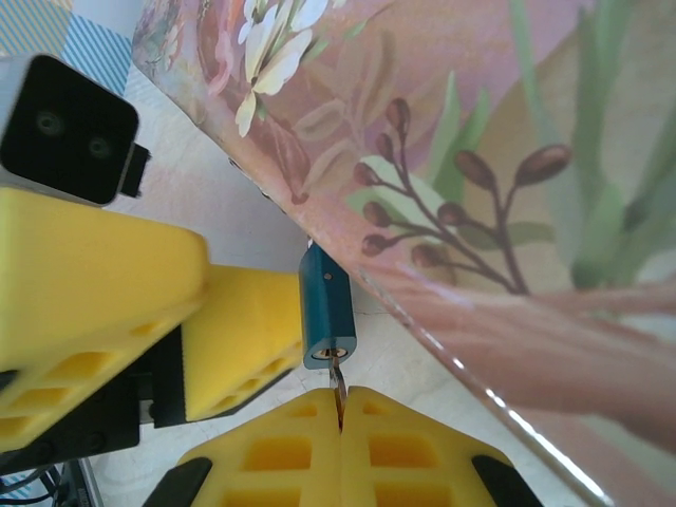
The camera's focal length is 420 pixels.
(1) So how far away from us is the thin key at <337, 378> in this picture?
Solution: ~9.1 cm
(2) what is distance of the surface at <360, 445> to the camera
Solution: ~6.7 cm
(3) I'm trying to figure out if the surface at <182, 300> or the surface at <144, 89> is closer to the camera. Which?
Solution: the surface at <182, 300>
(4) Please tell me the depth of the surface at <417, 352> as seen from the camera.
Solution: ~14.6 cm
(5) Judging from the image, how far is the surface at <360, 445> from the thin key at <337, 378>?
Solution: ~2.5 cm
(6) Work out how far the surface at <52, 283> is from the camera's viewpoint.
Solution: ~7.0 cm
(7) Does the camera see the surface at <349, 395> at a greater distance than the surface at <289, 259>?
Solution: no
